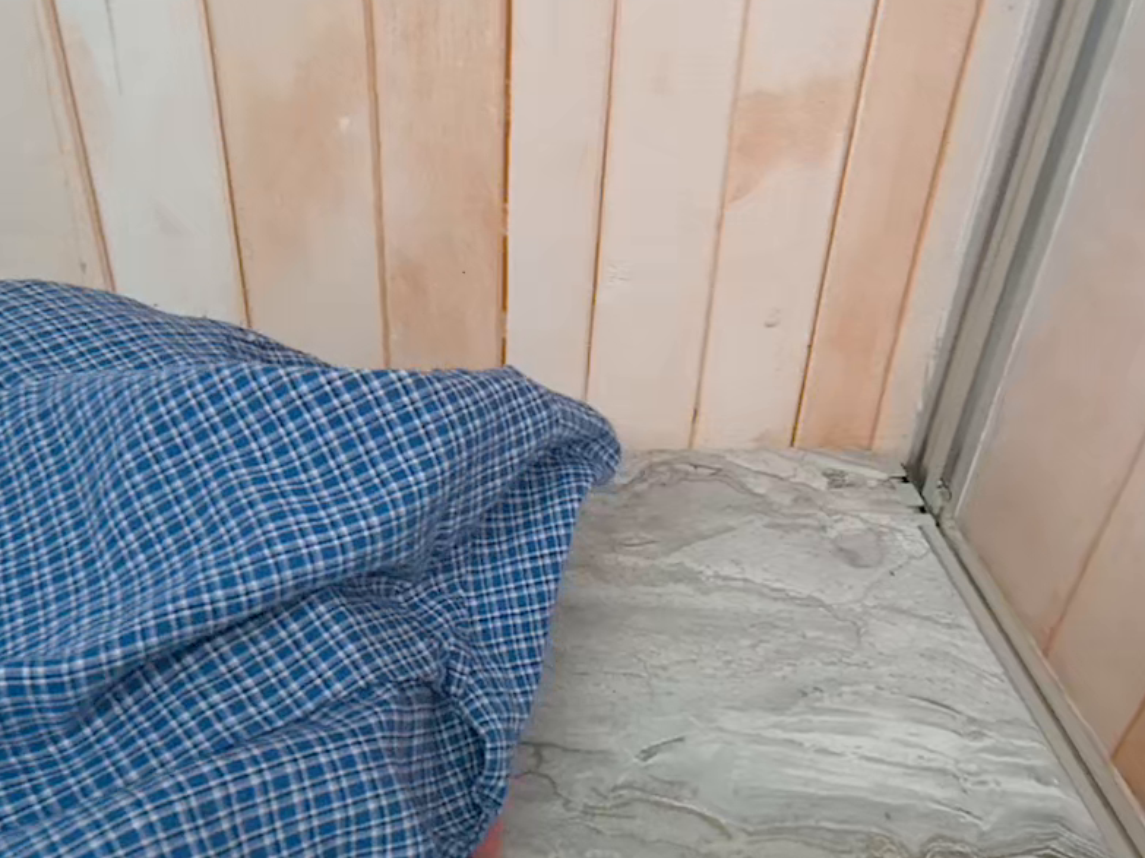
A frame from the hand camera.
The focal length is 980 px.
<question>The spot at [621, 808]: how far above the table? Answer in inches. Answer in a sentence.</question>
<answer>Measured up from the table, the spot at [621, 808] is at 0.0 inches.</answer>
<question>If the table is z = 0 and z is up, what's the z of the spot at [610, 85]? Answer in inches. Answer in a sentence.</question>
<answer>Relative to the table, the height of the spot at [610, 85] is 7.3 inches.</answer>
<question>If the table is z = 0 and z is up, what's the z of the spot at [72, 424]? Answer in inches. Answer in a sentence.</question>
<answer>Relative to the table, the height of the spot at [72, 424] is 5.7 inches.</answer>
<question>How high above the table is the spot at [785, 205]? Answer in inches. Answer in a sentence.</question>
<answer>The spot at [785, 205] is 5.2 inches above the table.</answer>
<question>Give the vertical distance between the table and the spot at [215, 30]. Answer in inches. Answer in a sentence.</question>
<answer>Relative to the table, the height of the spot at [215, 30] is 7.7 inches.</answer>
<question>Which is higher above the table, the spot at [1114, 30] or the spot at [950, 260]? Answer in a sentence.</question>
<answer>The one that's higher is the spot at [1114, 30].</answer>
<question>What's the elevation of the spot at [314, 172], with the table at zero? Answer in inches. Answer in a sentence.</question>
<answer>The spot at [314, 172] is 5.3 inches above the table.</answer>
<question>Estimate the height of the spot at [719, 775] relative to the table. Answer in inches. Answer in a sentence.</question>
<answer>Relative to the table, the height of the spot at [719, 775] is 0.0 inches.</answer>
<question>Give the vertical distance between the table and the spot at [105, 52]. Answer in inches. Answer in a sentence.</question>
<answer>The spot at [105, 52] is 7.2 inches above the table.</answer>
